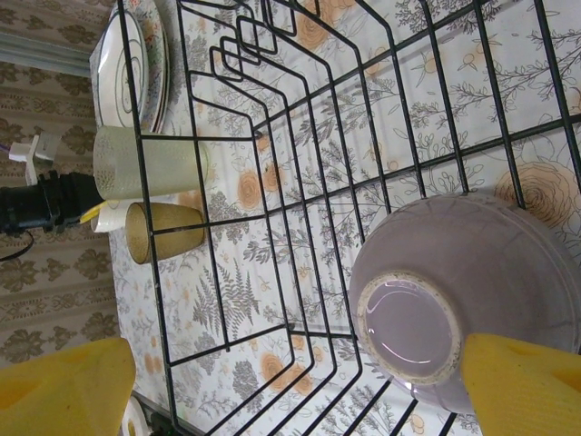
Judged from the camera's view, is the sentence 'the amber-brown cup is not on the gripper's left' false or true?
false
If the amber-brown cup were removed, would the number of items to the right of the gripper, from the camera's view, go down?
no
